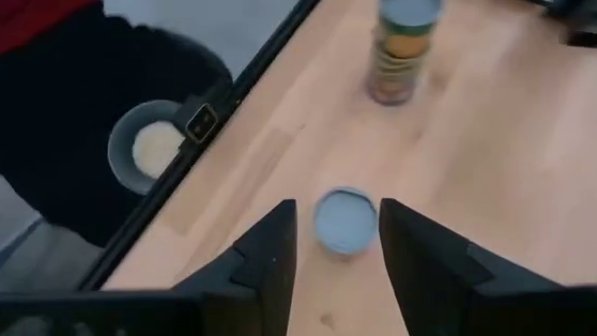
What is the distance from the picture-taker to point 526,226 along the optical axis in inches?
15.43

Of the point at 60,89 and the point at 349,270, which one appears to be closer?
the point at 349,270

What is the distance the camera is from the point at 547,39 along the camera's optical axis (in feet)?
1.547

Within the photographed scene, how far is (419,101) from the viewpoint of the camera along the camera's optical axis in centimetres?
46.1

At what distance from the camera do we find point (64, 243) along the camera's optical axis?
1.171 m

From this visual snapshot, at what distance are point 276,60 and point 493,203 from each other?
35.3cm

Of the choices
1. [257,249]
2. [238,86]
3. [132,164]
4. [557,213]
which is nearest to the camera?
[257,249]

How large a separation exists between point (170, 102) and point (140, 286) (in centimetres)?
30.8

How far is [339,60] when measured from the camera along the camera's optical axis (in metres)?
0.499

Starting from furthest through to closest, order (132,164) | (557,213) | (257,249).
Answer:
(132,164) > (557,213) > (257,249)

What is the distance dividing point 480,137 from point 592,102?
0.514 ft

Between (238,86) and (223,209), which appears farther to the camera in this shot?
(238,86)

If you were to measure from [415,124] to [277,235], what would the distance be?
16.29 inches

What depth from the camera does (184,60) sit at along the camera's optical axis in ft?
2.244

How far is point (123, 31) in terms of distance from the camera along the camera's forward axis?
68.3cm

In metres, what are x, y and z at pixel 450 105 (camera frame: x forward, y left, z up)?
(0.454, -0.205, 0.084)

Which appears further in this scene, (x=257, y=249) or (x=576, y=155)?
(x=576, y=155)

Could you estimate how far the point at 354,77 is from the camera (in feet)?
1.596

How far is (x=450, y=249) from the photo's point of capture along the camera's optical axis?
0.226 ft

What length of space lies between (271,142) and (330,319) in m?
0.230

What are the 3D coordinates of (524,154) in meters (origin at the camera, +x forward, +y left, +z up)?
(0.420, -0.284, 0.017)

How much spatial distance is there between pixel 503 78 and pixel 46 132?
0.723 meters

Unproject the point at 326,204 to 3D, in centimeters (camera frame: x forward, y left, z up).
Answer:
(35.2, -2.9, -3.7)
